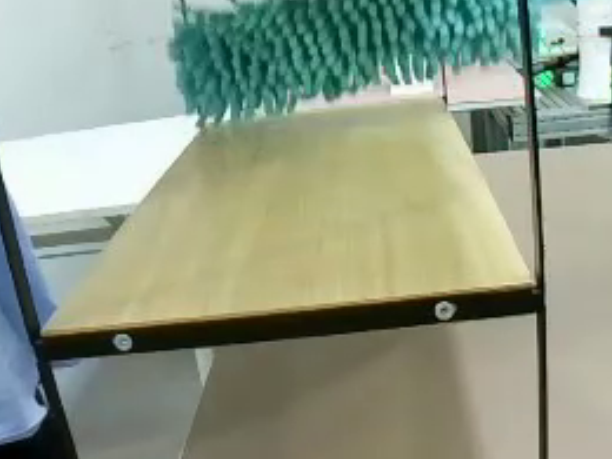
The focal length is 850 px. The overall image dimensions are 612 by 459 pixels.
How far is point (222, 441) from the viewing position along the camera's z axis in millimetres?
539

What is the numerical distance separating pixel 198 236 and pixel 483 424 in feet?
0.735

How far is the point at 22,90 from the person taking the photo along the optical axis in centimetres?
264.1

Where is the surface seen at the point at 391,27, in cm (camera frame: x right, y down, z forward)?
(6.3, -14.7, 60.9)

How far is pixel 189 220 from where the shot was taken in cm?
45.6

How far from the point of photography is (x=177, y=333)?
33.1 cm

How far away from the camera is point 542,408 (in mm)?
339

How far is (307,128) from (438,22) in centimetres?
12.5

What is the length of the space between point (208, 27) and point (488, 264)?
14.33 inches

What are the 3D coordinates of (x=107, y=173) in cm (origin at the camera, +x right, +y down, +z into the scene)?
(-30.9, -8.9, 130.5)

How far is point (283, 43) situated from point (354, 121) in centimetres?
7.8

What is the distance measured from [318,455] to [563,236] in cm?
39.4

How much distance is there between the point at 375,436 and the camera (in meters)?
0.522

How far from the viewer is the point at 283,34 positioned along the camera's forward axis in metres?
0.623

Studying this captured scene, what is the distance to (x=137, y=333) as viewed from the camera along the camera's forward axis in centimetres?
33.2

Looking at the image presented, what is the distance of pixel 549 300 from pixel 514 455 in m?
0.215

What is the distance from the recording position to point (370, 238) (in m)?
0.388

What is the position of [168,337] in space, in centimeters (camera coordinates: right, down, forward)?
(-5.4, 4.3, 33.2)
